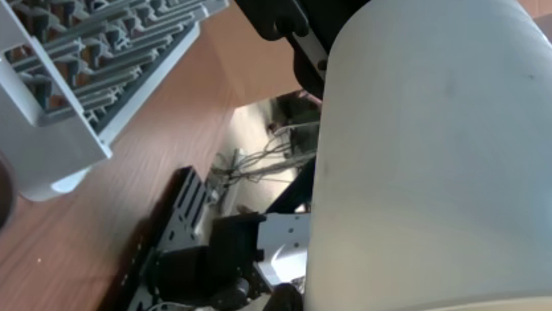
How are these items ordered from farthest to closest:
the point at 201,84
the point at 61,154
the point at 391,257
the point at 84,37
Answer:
1. the point at 201,84
2. the point at 84,37
3. the point at 61,154
4. the point at 391,257

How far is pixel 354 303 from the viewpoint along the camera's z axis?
64 mm

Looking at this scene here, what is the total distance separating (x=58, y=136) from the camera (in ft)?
1.19

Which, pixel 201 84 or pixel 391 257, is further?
pixel 201 84

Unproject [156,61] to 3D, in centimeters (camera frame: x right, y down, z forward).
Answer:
(-16.0, -12.8, 59.3)

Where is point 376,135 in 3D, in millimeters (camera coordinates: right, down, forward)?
(19, -4, 80)

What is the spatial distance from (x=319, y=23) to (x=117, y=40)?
45.0cm

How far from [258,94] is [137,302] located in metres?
0.60

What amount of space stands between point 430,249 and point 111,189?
1.642ft

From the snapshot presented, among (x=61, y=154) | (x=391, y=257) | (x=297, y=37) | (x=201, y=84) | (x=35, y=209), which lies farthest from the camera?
(x=201, y=84)

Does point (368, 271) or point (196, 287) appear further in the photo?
point (196, 287)

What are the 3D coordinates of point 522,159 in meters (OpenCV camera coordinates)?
(0.039, 0.001, 0.066)

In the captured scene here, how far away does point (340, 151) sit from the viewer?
0.281 ft

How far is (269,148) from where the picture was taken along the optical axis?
3.32m

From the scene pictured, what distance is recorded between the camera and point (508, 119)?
0.237 feet

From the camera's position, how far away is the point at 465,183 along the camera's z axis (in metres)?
0.07

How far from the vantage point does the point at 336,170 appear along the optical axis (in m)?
0.08

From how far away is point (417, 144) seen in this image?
0.240ft

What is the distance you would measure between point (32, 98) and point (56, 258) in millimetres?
155

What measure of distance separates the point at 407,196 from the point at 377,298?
17 millimetres

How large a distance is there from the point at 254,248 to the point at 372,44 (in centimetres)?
38.4

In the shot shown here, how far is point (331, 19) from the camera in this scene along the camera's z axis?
171 millimetres
